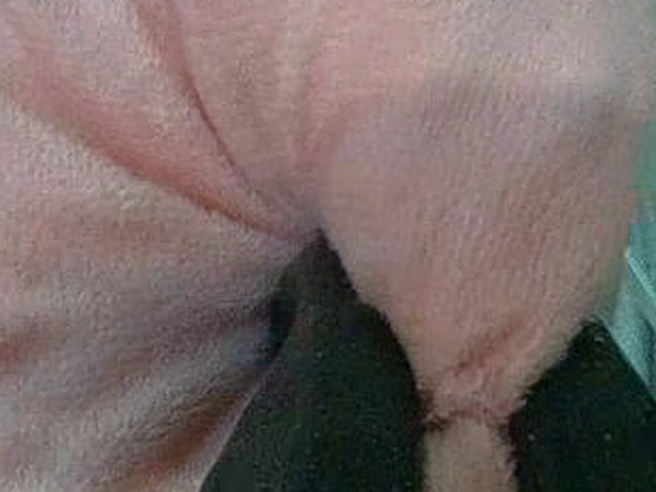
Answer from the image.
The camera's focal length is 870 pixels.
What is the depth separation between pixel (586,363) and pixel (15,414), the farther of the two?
2.1 centimetres
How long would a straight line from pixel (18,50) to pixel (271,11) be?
3.4 centimetres
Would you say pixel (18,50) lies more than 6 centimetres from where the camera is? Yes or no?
Yes
